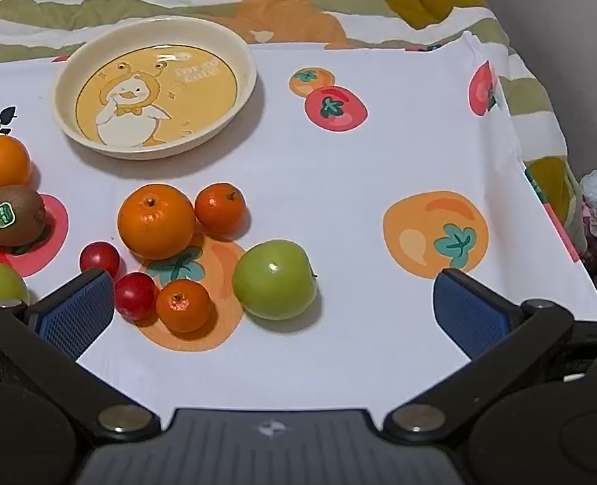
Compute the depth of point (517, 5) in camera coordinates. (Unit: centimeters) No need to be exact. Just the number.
107
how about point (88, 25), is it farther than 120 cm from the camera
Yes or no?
No.
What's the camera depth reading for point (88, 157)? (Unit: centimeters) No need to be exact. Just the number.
43
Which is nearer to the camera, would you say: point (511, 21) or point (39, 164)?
point (39, 164)
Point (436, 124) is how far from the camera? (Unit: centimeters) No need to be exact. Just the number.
46
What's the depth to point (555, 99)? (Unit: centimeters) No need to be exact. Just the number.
100
